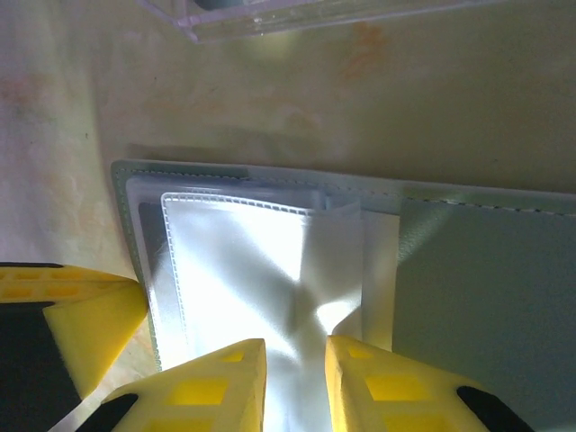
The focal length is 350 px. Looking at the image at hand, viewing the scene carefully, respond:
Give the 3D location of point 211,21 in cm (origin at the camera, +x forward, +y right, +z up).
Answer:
(9.1, -2.1, 5.1)

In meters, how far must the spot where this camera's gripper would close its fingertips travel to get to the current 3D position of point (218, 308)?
0.034

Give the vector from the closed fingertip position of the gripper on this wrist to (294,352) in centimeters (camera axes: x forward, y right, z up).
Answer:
(1.0, -0.1, -0.3)

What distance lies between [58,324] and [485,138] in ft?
0.417

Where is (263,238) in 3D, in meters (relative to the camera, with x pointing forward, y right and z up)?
(0.093, -0.007, -0.006)

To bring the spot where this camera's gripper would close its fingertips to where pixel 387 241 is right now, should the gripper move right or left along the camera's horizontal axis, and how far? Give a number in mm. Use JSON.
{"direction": "right", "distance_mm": 21}

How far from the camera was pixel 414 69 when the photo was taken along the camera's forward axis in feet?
0.226

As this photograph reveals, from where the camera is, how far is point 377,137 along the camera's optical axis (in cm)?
7.7

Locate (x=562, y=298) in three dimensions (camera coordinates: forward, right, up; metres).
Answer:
(0.066, 0.052, -0.016)

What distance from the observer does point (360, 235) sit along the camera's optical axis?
8.3 centimetres

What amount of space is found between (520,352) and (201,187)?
0.087 m

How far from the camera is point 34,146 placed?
16.6 cm

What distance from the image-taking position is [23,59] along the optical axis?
0.148 m

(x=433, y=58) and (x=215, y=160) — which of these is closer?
(x=433, y=58)

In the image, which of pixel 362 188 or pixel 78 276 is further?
pixel 78 276

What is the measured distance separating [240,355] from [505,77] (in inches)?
3.03

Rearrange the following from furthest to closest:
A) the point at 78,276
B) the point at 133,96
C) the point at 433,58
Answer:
the point at 78,276 → the point at 133,96 → the point at 433,58

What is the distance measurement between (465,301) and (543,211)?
0.025 meters

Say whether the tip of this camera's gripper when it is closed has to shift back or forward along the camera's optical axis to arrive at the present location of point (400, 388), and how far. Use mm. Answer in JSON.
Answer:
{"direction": "back", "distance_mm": 22}

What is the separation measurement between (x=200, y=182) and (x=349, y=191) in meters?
0.046

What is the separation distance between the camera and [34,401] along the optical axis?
0.108 m

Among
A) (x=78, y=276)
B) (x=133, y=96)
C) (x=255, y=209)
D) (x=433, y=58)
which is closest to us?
(x=433, y=58)

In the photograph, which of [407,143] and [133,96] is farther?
[133,96]

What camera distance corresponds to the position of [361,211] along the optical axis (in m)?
0.082

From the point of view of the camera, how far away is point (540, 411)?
75 mm

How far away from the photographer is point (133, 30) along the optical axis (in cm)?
10.8

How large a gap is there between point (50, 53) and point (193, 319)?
0.385ft
